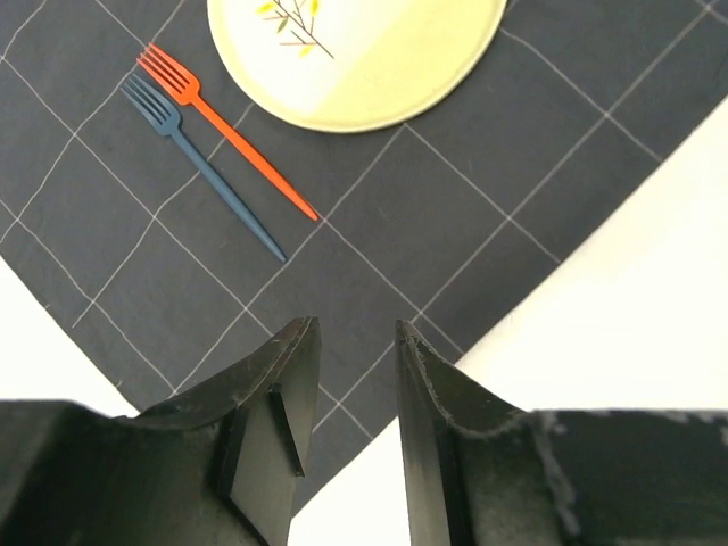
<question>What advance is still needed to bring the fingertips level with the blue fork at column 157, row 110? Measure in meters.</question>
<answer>Approximately 0.226 meters.</answer>
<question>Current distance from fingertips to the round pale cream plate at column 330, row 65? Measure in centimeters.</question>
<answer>22.9 centimeters in a straight line.</answer>
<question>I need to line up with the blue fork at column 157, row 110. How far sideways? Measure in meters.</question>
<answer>Estimate: 0.159 meters left.</answer>
